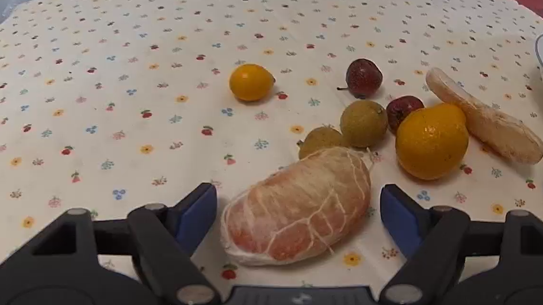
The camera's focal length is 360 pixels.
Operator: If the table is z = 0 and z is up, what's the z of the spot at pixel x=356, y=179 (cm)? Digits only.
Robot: 2.8
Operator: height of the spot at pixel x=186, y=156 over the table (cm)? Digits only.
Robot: 0.0
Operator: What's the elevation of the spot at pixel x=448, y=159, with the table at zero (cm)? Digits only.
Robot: 2.1
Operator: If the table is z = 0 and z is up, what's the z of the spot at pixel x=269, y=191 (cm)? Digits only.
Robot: 3.1
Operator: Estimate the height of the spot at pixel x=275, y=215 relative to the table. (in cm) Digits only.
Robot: 2.8
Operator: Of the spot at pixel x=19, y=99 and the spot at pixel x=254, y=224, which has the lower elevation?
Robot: spot at pixel x=19, y=99
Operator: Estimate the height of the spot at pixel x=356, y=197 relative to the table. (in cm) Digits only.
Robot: 2.5
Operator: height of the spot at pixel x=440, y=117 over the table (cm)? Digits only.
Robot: 3.6
